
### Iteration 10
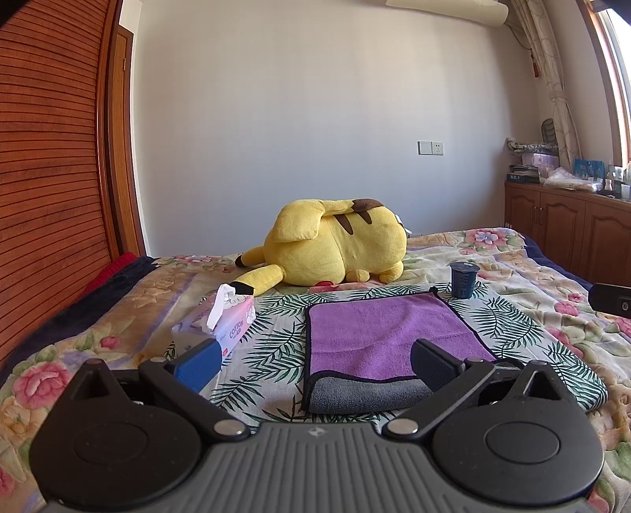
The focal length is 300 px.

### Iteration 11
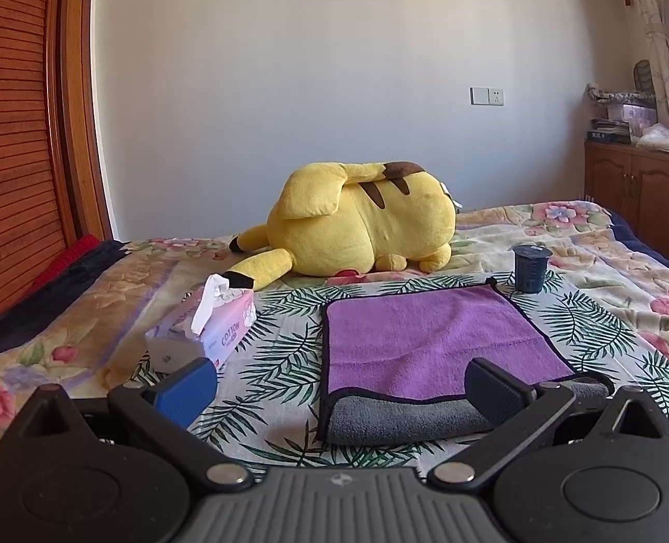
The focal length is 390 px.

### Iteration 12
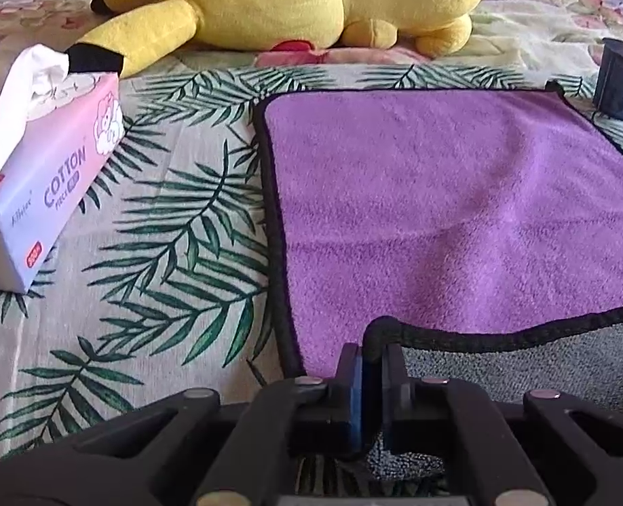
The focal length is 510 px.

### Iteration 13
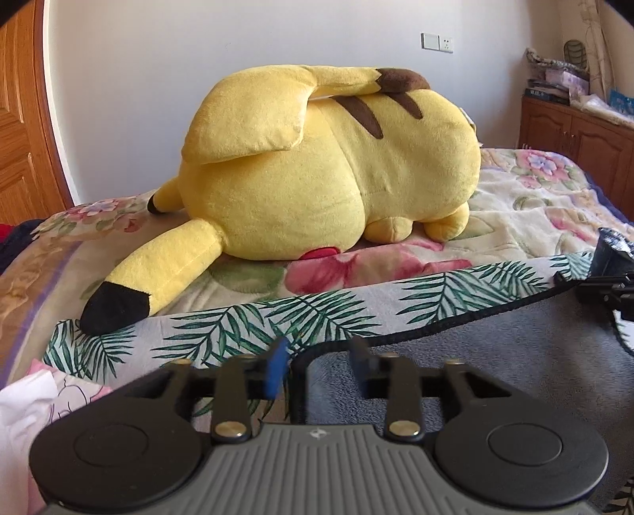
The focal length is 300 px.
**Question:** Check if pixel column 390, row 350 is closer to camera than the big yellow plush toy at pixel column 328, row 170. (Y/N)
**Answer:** Y

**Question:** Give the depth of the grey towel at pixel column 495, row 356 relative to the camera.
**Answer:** 0.17 m

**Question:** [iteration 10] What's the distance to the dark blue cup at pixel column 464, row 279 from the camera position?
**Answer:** 0.54 m

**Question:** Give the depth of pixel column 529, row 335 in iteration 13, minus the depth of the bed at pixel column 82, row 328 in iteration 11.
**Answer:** -0.33 m

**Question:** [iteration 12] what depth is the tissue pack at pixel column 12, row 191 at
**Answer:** 0.20 m

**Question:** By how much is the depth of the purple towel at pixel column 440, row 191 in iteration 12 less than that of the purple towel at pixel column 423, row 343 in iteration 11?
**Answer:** 0.16 m

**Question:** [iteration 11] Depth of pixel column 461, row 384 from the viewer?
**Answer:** 0.36 m

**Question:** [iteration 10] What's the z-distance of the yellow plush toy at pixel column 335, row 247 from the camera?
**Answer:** 0.71 m

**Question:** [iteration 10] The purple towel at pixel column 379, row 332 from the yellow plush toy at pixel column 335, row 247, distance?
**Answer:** 0.30 m

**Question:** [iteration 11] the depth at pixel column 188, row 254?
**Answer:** 0.86 m

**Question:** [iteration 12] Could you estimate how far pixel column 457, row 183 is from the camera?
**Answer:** 0.29 m

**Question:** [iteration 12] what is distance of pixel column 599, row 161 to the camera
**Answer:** 0.32 m

